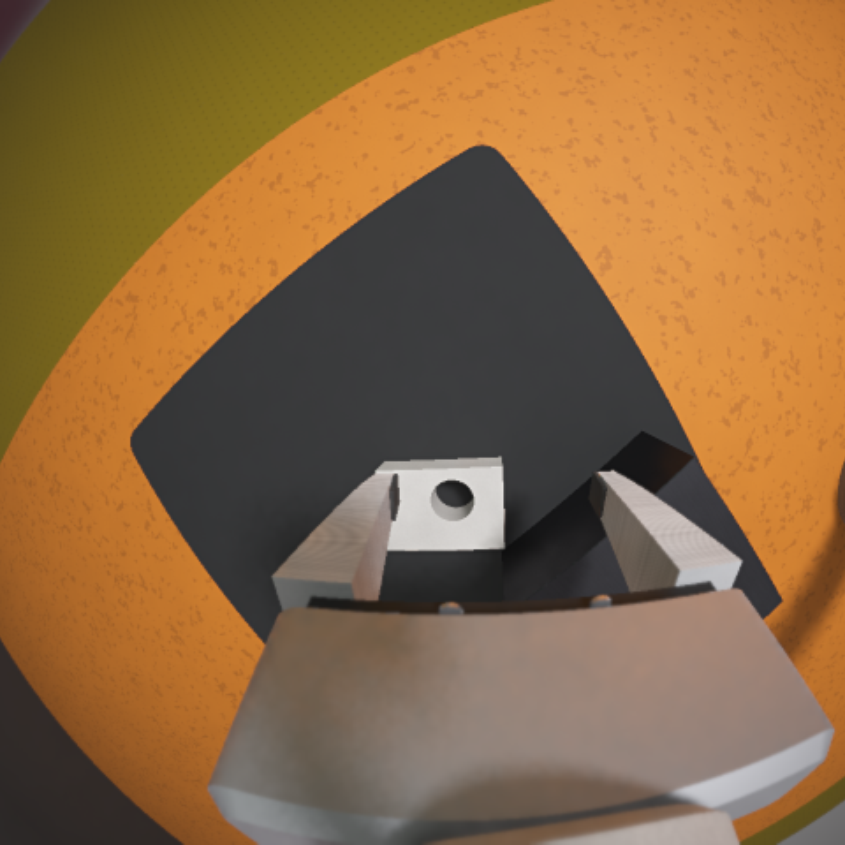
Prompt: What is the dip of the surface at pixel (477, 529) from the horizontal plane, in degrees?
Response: 0

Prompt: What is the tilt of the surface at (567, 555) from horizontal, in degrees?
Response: 89

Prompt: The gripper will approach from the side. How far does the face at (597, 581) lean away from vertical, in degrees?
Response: 90

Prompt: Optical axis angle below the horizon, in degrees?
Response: 78

